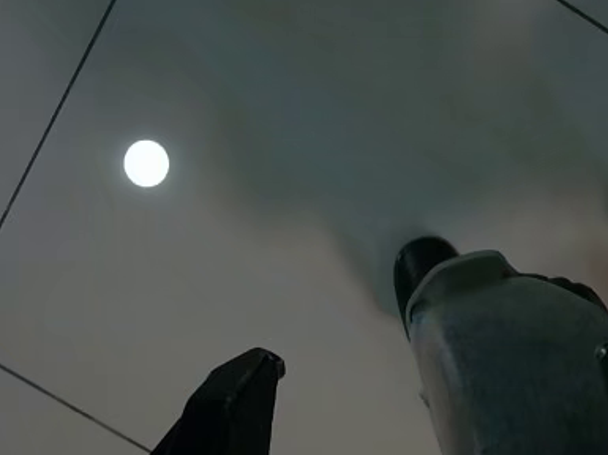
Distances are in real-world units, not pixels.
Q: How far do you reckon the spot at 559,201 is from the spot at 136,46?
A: approximately 389 millimetres
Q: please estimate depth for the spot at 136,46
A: approximately 576 millimetres
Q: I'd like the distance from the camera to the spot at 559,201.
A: approximately 557 millimetres
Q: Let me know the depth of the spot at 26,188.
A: approximately 604 millimetres
